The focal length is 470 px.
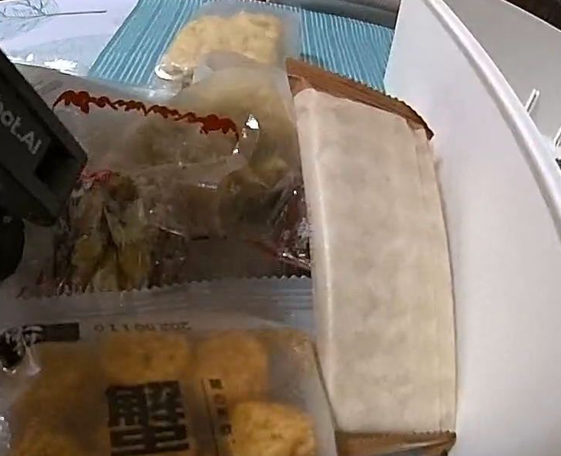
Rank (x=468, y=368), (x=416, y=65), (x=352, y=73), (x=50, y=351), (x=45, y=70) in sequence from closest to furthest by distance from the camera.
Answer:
(x=50, y=351), (x=468, y=368), (x=45, y=70), (x=416, y=65), (x=352, y=73)

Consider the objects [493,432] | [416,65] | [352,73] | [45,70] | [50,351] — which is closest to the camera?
[50,351]

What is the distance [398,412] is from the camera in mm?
141

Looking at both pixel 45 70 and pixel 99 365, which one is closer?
pixel 99 365

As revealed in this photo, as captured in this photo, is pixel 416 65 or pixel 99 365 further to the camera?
pixel 416 65

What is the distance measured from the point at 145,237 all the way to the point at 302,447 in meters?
0.09

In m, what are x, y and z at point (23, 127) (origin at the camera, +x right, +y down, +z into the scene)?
(-0.058, -0.027, 0.097)

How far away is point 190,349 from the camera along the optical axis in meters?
0.11

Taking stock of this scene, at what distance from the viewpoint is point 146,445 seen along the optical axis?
8.8cm

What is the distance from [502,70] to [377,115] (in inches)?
7.83

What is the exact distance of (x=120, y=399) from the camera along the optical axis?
0.307 feet

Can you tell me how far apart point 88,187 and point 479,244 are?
0.13 m

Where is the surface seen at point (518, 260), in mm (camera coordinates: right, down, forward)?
(72, 5, 129)

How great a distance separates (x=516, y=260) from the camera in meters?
0.13

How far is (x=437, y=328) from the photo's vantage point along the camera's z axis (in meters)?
0.16

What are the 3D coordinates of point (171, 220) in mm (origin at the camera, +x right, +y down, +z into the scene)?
(-37, -3, 159)

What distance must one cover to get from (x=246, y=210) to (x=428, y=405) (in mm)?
95

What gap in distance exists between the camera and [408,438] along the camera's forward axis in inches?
5.39

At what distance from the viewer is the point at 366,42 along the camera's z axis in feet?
1.29

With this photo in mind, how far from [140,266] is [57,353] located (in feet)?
0.17

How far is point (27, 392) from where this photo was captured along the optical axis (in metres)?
0.09

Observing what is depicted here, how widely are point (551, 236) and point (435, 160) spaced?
3.90 inches

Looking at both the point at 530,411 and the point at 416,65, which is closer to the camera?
the point at 530,411
